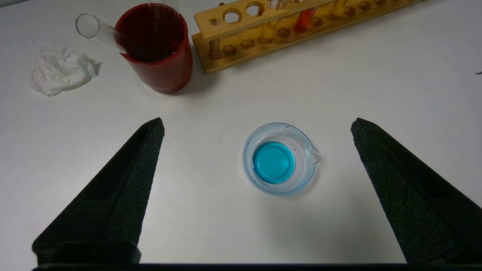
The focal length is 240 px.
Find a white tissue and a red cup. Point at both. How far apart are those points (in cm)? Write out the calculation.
White tissue: pixel (64, 70), depth ≈ 33.7 cm
Red cup: pixel (161, 66), depth ≈ 26.9 cm
Difference across the image ≈ 15.8 cm
Depth difference = 33.7 - 26.9 = 6.8 cm
Distance = √(difference across the image² + depth difference²) = √(15.8² + 6.8²) = 17.2 cm
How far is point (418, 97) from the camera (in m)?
0.369
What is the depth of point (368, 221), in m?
0.315
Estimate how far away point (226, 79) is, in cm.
36.1
